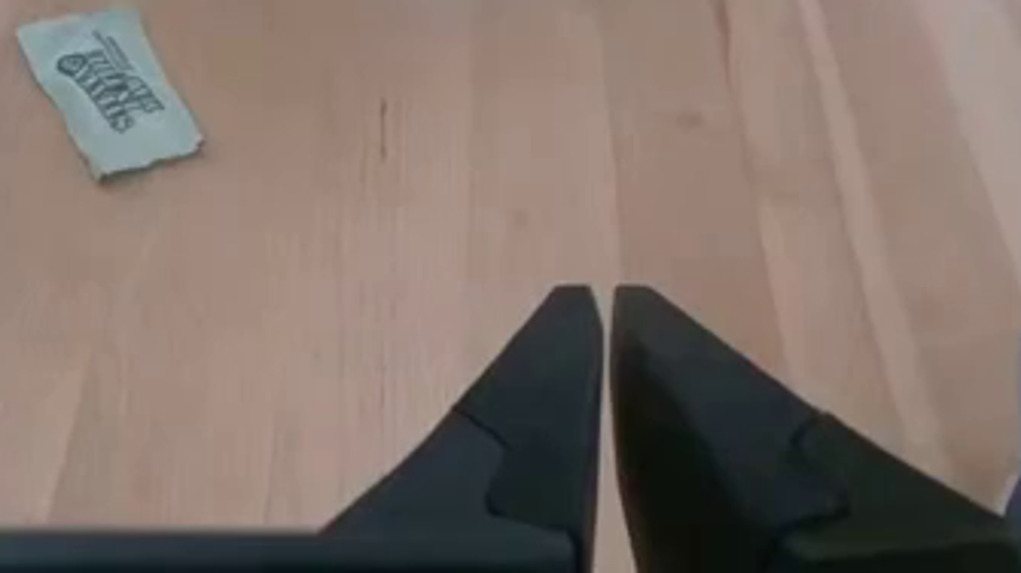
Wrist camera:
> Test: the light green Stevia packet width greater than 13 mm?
Yes.
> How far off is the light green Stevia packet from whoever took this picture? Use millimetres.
281 mm.
